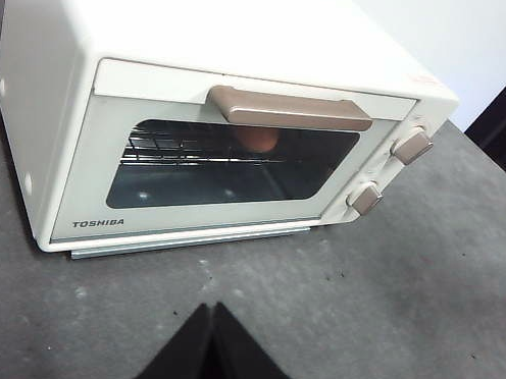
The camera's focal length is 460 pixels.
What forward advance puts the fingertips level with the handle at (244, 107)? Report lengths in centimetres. About 18.0 cm.
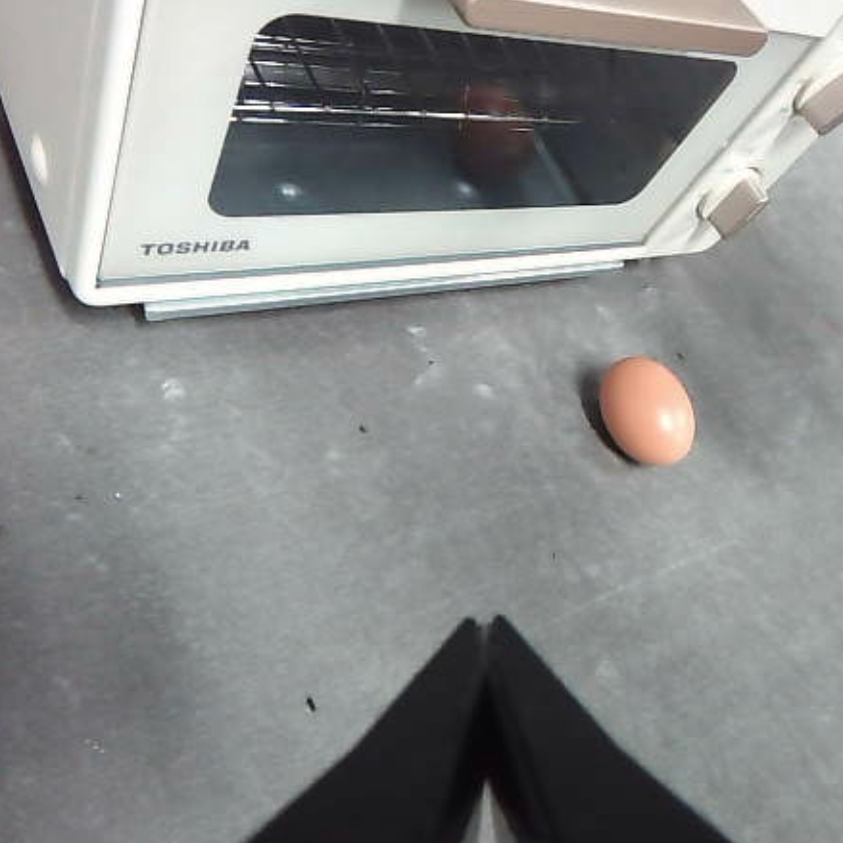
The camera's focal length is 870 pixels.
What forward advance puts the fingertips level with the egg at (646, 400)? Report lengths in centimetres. About 30.7 cm.
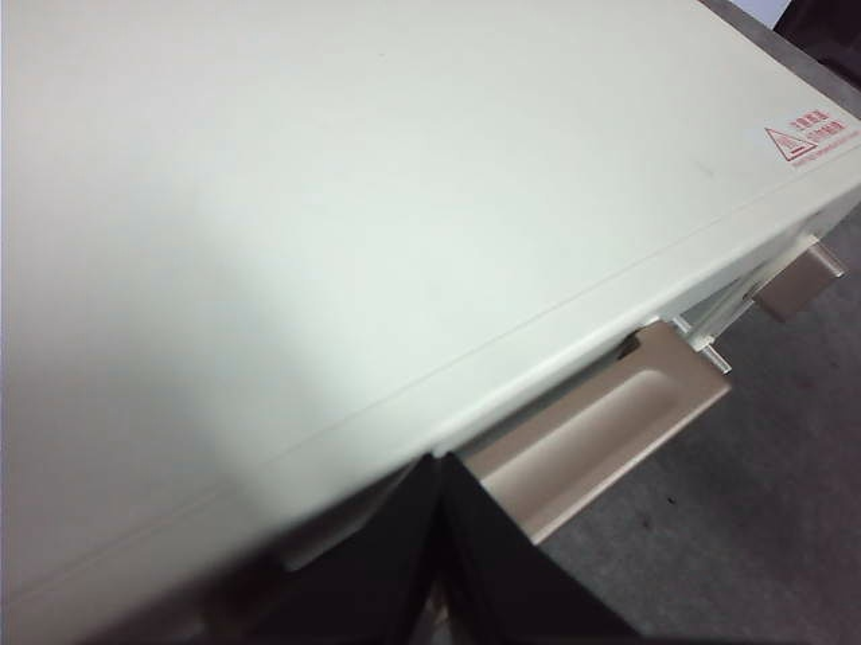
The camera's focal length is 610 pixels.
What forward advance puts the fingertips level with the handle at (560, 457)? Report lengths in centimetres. About 1.4 cm.
